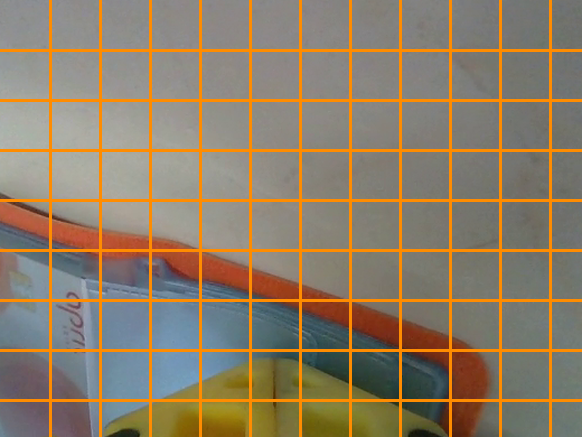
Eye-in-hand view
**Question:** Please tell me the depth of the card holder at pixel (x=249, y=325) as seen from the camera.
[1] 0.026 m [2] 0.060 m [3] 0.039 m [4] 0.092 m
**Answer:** [4]

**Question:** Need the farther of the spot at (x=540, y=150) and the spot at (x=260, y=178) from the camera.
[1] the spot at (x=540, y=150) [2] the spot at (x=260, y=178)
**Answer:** [2]

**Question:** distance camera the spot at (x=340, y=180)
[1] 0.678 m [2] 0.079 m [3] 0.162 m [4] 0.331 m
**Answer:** [2]

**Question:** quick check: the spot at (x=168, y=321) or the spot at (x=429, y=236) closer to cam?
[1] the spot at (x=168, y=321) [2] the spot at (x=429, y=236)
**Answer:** [2]

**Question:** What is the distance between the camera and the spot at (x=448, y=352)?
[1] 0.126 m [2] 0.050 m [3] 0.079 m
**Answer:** [3]

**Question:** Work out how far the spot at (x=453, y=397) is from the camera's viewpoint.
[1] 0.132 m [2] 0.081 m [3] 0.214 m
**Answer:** [2]

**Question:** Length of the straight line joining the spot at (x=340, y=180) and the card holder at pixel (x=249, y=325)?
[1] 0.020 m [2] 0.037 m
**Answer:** [2]

